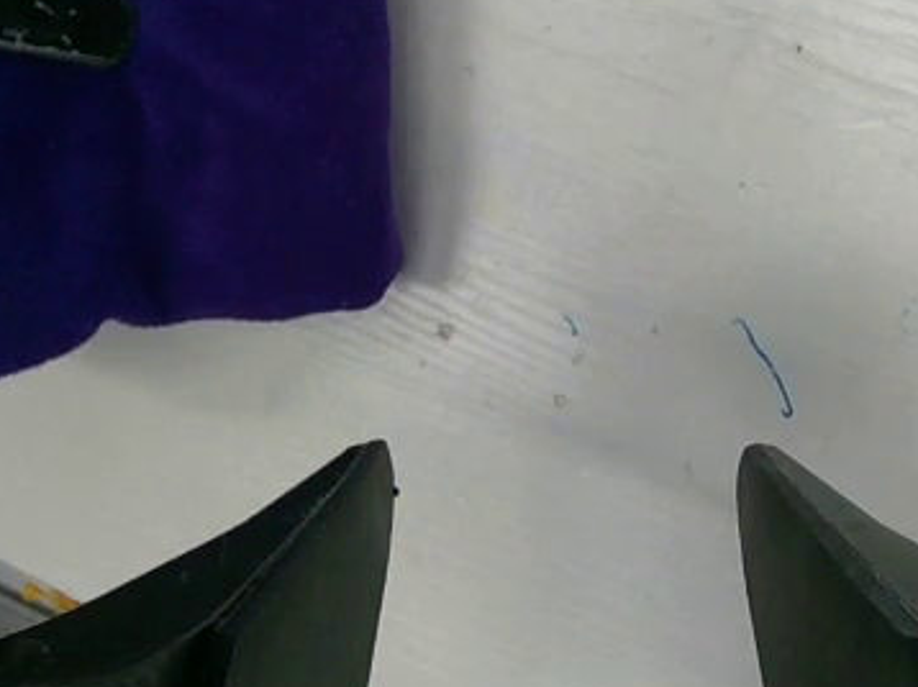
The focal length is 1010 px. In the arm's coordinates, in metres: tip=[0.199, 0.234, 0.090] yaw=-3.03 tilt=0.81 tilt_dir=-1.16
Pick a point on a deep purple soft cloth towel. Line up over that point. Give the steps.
Deep purple soft cloth towel: at (29, 198)
Where the gripper would land: (673, 392)
Error right in the image ≈ -0.114 m
Error up in the image ≈ 0.042 m
Image right, in the arm's axes = (cos(yaw), sin(yaw)) = (cos(-3.03), sin(-3.03)) = (-0.994, -0.111)
Image up, in the arm's axes = (-sin(yaw), cos(yaw)) = (0.111, -0.994)
Move = error right × image right + error up × image up = -0.114 × (-0.994, -0.111) + 0.042 × (0.111, -0.994) = (0.118, -0.029) m
New position = tip + move = (0.199, 0.234) + (0.118, -0.029) = (0.317, 0.205) m
Length of the move = √(0.118² + (-0.029)²) = 0.122 m
Lined up already (within 0.02 m)? 0.122 ≥ 0.02, so no
